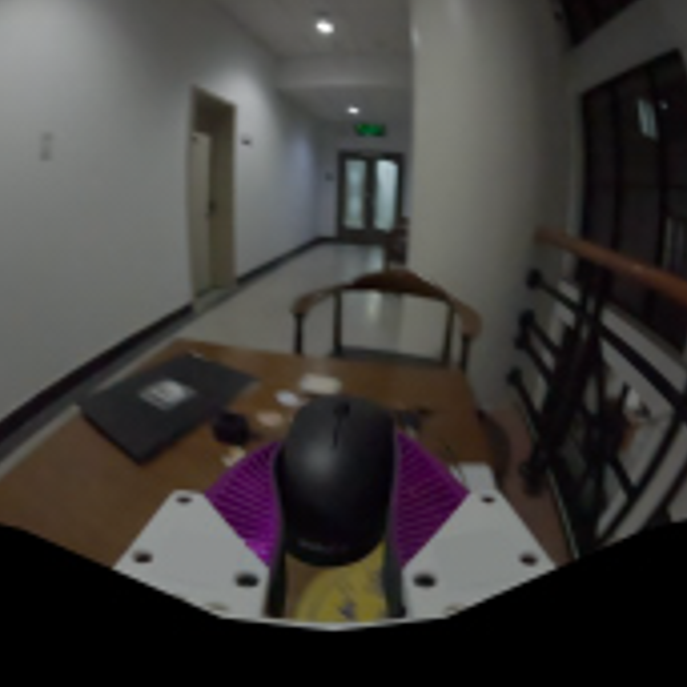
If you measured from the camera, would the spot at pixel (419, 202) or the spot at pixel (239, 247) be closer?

The spot at pixel (419, 202)

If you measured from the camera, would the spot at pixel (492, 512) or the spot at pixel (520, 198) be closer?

The spot at pixel (492, 512)

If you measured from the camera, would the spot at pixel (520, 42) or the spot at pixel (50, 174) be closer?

The spot at pixel (520, 42)

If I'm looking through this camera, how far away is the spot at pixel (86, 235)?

1.67m

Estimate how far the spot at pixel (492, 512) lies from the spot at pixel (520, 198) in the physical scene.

1.53m

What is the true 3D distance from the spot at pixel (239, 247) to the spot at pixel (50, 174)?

2.76m

